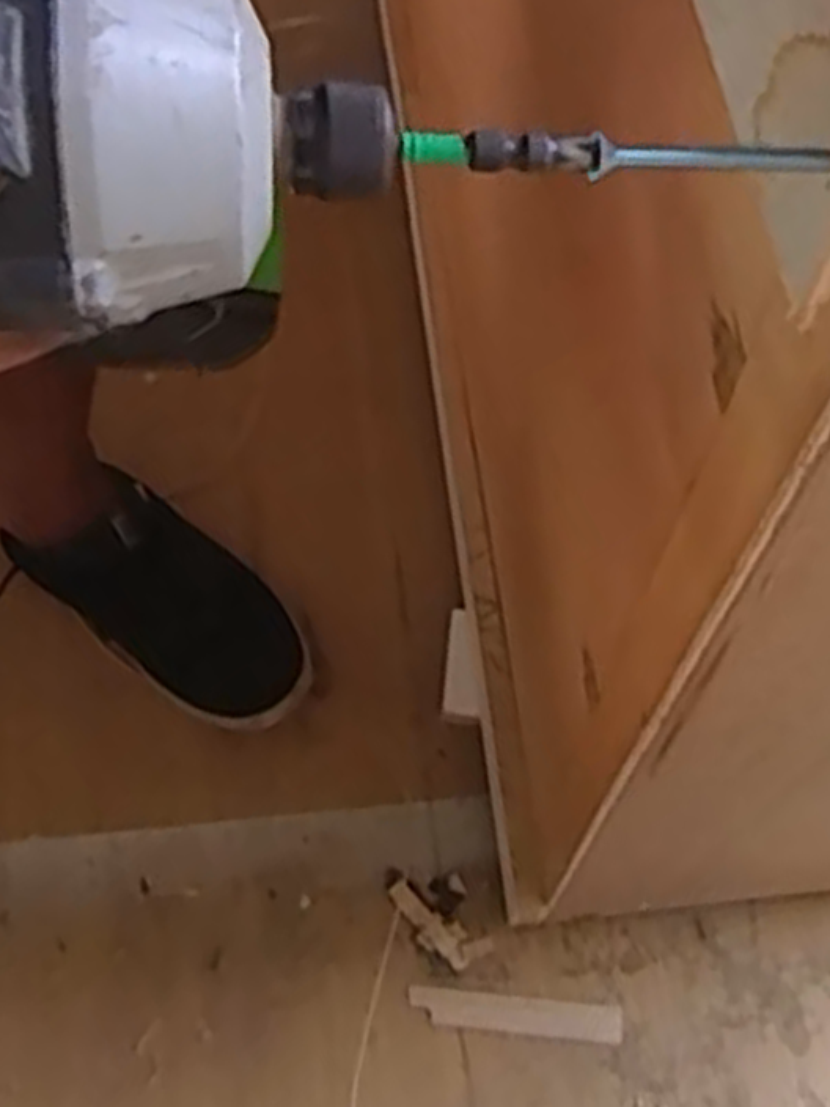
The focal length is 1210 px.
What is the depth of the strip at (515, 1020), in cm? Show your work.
Endpoints: (410, 1003), (622, 1026)
True size ≈ 13.5 cm
Apparent size = √((622 - 410)² + (1026 - 1003)²) = 213 px
Distance = focal length · true size / apparent size = 1210 · 13.5 / 213 = 76.7 cm
